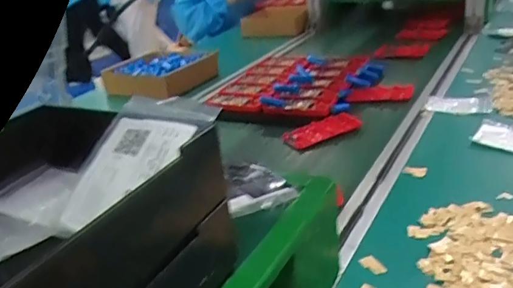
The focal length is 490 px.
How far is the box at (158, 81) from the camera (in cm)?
118.1
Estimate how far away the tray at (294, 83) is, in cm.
104.9
